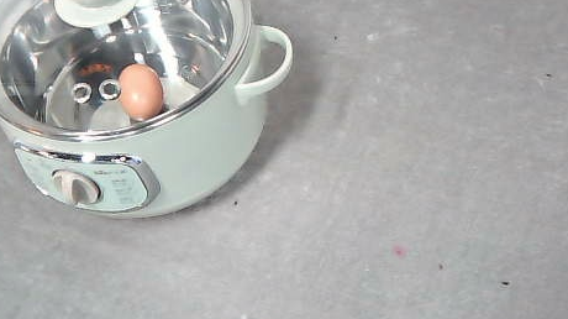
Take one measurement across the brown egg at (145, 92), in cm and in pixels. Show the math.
Physical size ≈ 3.7 cm
Endpoints: (121, 92), (162, 92)
Apparent size = 162 - 121 = 41 px
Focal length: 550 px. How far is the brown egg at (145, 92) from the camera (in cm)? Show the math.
Distance from the camera = focal length × physical size / apparent size = 550 × 3.7 / 41 = 49.6 cm
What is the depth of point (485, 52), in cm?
58.7
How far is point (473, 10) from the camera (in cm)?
61.8
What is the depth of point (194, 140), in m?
0.444
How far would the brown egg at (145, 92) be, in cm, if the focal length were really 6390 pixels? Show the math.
Distance from the camera = focal length × physical size / apparent size = 6390 × 3.7 / 41 = 576.7 cm
